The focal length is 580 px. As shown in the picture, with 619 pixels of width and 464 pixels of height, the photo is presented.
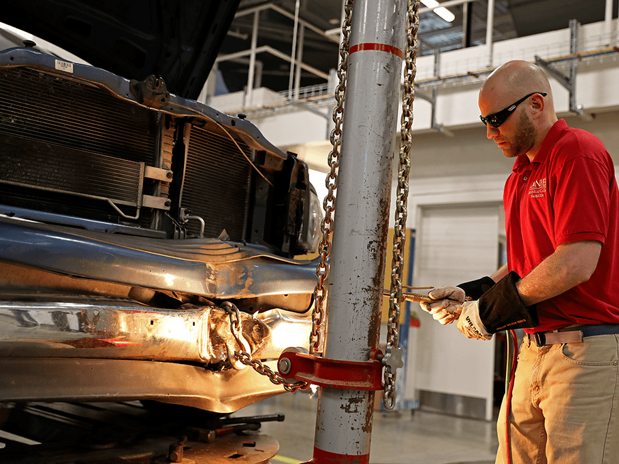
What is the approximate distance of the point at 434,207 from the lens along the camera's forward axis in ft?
23.0

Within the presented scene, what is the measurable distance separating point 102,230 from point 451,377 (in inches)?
204

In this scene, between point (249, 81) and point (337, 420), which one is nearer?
point (337, 420)

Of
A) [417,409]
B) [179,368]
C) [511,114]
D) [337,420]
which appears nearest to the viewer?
[337,420]

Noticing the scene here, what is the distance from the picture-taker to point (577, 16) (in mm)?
7899

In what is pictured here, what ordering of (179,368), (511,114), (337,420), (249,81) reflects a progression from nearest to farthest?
(337,420), (511,114), (179,368), (249,81)

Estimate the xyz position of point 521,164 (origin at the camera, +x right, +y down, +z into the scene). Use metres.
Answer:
(0.73, -0.23, 2.00)

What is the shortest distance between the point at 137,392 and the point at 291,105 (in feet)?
20.5

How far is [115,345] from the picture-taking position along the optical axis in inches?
75.9

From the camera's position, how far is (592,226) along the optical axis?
5.17 ft

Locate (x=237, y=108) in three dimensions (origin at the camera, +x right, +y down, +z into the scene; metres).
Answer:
(-1.07, -1.84, 8.75)

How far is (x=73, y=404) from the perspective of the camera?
122 inches

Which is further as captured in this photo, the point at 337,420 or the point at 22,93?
the point at 22,93

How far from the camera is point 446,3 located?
6821 mm

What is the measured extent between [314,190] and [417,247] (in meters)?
4.27

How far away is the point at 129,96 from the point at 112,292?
80 centimetres

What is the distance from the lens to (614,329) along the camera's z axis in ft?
5.53

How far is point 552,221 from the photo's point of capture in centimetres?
175

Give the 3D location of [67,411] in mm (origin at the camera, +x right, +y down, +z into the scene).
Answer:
(-1209, 898, 2944)

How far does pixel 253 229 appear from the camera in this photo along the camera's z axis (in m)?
2.93

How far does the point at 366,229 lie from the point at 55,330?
102 cm

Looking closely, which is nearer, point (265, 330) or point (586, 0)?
point (265, 330)

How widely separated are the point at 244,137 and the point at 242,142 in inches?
6.6
